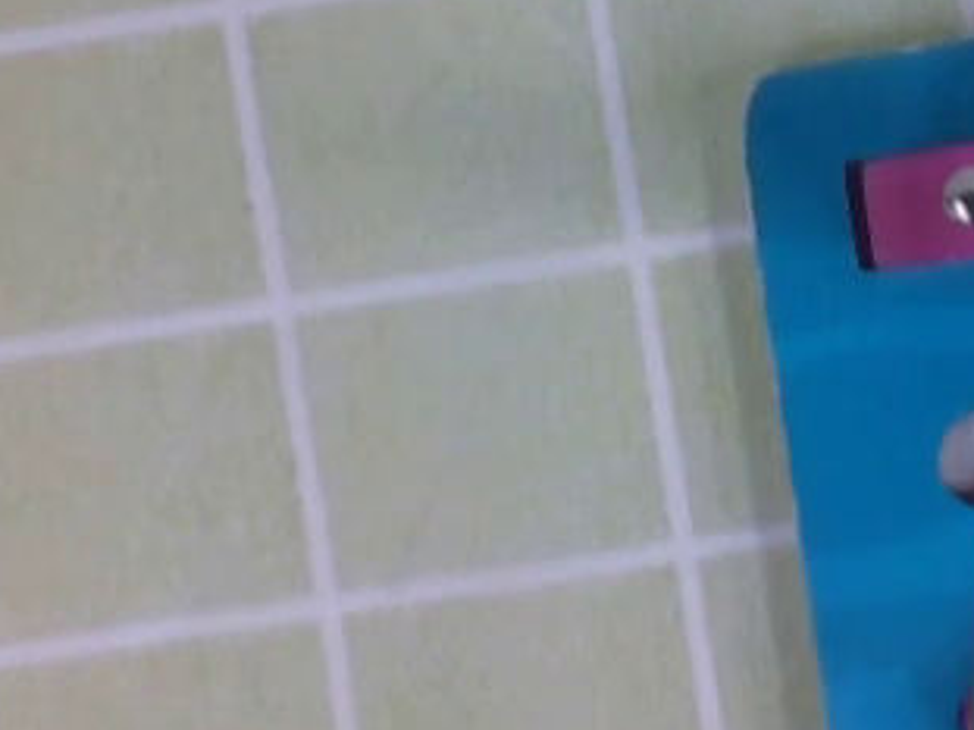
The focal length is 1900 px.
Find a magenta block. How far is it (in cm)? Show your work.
Position in the image: (912, 233)
Endpoints: (958, 144), (973, 259)
Size in the image = √((973 - 958)² + (259 - 144)²) = 116 px
Real size ≈ 1.3 cm
Depth = focal length · real size / size in the image = 1900 · 1.3 / 116 = 21.3 cm
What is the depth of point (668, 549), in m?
0.242
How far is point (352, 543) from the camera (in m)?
0.245
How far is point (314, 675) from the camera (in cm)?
24.5
